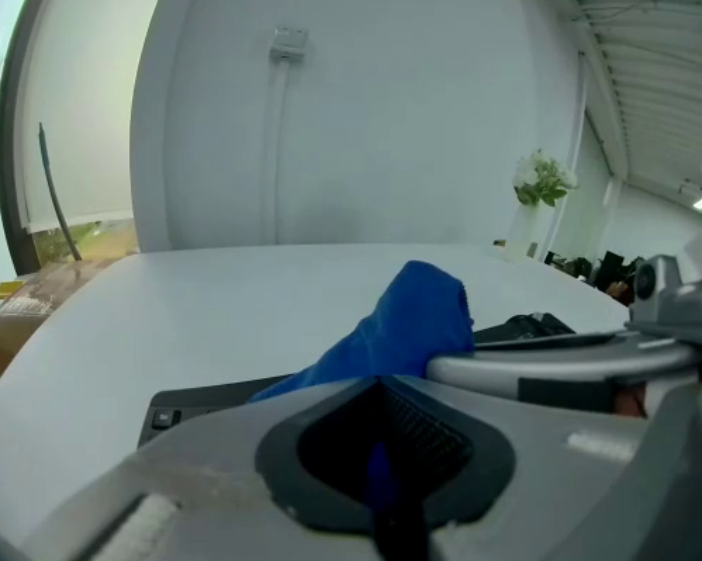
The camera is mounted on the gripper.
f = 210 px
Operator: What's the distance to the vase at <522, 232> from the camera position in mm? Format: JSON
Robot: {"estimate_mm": 468}
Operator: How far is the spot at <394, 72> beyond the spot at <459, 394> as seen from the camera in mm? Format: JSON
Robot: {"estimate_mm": 369}
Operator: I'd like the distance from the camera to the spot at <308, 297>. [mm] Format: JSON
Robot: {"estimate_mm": 288}
